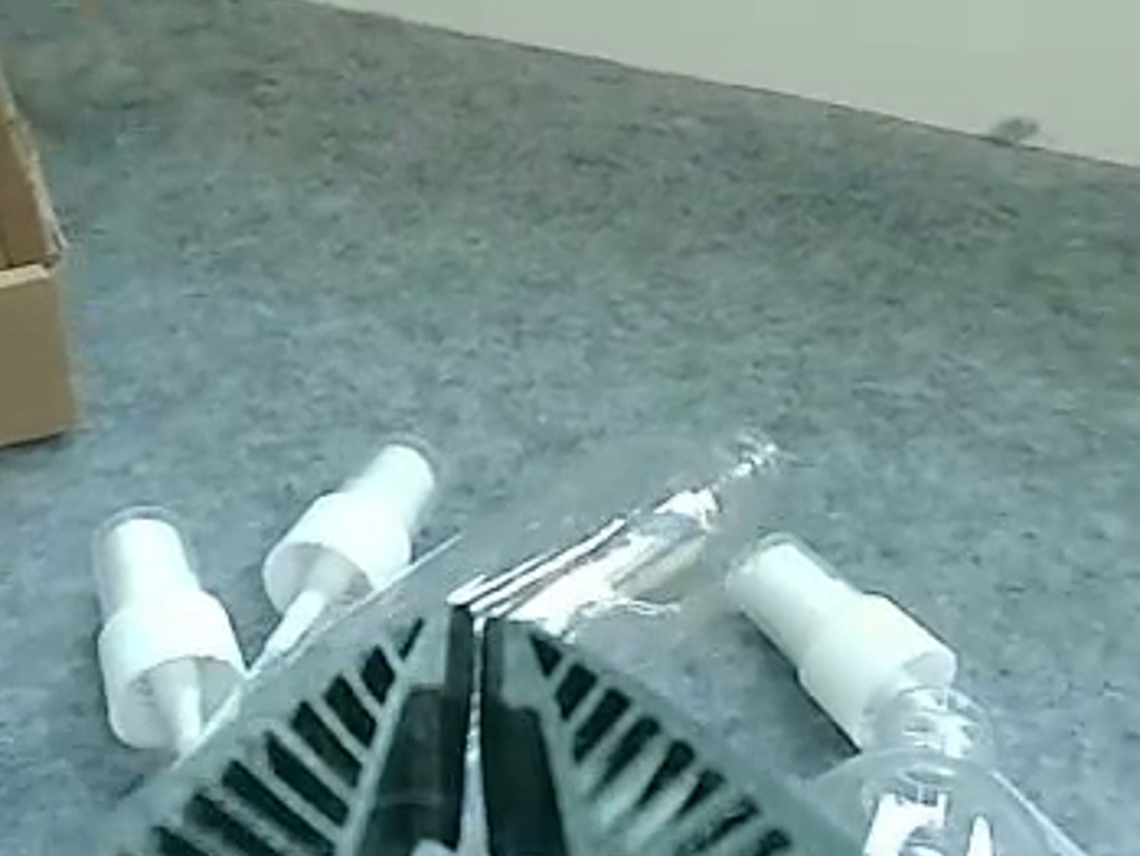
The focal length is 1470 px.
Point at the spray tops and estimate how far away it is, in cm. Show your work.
Position in the image: (155, 628)
Edge pixels: (98, 637), (232, 632)
Size in pixels = √((232 - 98)² + (637 - 632)²) = 134 px
Real size ≈ 2.2 cm
Depth = focal length · real size / size in pixels = 1470 · 2.2 / 134 = 24.1 cm
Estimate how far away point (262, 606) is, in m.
0.278
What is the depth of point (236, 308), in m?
0.352
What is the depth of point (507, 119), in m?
0.439
